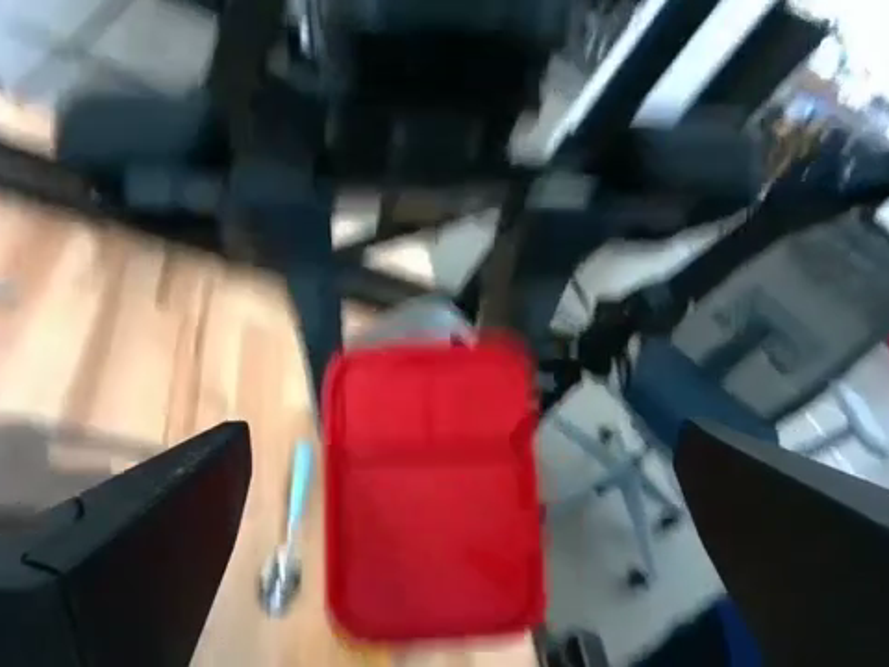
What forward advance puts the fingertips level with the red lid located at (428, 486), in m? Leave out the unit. 0.014
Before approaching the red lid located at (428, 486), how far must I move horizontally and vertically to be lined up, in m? left by 0.006 / down by 0.018
